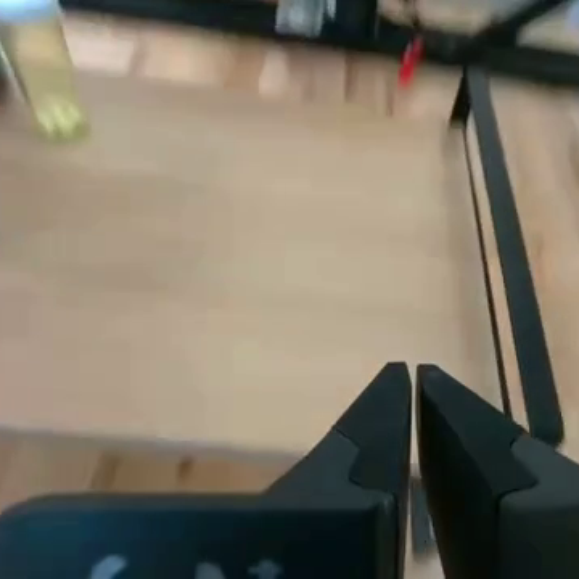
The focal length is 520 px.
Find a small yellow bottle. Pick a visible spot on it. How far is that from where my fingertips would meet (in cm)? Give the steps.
Where the fingertips would meet: at (414, 385), depth ≈ 11.0 cm
Small yellow bottle: at (31, 57), depth ≈ 20.6 cm
Ahead = object depth - fingertip depth = 20.6 - 11.0 = 9.6 cm
Right of the fingertips ≈ -14.4 cm
Down from the fingertips ≈ -11.4 cm
Total distance = sqrt(ahead^2 + right^2 + down^2) = sqrt(9.6^2 + (-14.4)^2 + (-11.4)^2) = 20.7 cm
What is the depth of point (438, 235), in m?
0.238
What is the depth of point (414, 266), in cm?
22.4
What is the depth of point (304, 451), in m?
0.169
